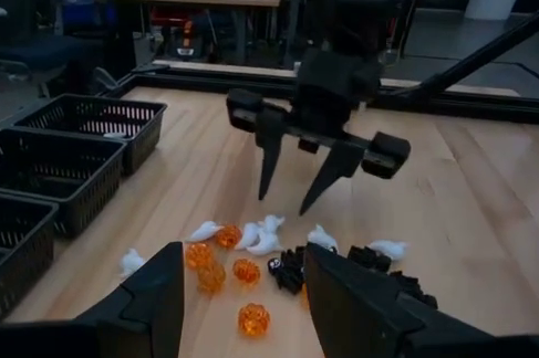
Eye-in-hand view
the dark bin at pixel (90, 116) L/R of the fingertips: left
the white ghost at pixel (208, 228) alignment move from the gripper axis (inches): 1.2 left and 3.1 down
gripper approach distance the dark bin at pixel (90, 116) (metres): 0.401
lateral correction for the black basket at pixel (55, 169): left
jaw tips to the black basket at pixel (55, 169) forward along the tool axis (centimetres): 30.0
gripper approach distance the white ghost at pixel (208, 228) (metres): 0.203
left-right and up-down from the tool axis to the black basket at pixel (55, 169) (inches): 8.3 left and 1.9 down
